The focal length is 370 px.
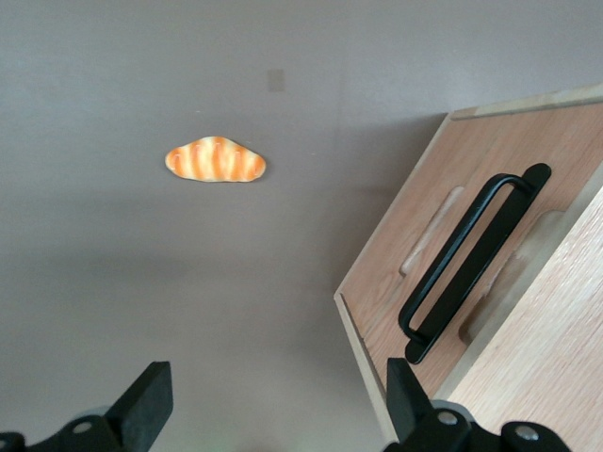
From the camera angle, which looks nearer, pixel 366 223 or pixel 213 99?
pixel 213 99

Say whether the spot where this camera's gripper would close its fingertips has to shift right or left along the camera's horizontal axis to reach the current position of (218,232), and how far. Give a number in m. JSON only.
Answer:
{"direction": "left", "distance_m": 0.118}

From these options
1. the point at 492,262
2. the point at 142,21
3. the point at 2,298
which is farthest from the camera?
the point at 2,298

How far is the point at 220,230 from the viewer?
0.552 meters

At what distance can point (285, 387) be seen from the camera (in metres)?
0.625

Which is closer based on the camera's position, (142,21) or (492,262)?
(492,262)

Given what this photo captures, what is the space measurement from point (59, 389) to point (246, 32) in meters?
0.624

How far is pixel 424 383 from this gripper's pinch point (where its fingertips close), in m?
0.200

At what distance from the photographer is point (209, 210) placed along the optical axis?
54.3 cm

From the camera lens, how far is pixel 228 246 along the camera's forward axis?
558mm

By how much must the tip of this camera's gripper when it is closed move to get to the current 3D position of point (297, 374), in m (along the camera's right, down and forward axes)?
(0.000, 0.191, 0.457)

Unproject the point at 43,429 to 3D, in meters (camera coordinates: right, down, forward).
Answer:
(-0.432, 0.330, 0.605)

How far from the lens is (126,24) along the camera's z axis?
0.478 m

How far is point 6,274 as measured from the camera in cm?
54.1

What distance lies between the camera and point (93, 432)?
3.89 inches

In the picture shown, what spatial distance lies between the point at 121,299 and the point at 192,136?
27.7 centimetres

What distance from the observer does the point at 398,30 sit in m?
0.506

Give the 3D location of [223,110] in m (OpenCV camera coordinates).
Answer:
(-0.113, -0.170, 0.513)

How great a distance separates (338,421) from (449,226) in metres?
0.444

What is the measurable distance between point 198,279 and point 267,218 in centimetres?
14.3

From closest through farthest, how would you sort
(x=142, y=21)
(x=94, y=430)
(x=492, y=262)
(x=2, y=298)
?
1. (x=94, y=430)
2. (x=492, y=262)
3. (x=142, y=21)
4. (x=2, y=298)

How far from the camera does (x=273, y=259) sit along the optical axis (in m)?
0.569

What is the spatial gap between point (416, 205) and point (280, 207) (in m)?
0.198

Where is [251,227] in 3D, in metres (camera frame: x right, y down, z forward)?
(-0.080, -0.006, 0.555)

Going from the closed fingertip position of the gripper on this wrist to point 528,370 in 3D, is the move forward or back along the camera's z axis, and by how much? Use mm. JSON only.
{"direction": "forward", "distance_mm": 106}

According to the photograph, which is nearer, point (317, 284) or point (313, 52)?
point (313, 52)

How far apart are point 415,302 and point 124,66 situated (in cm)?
47.5
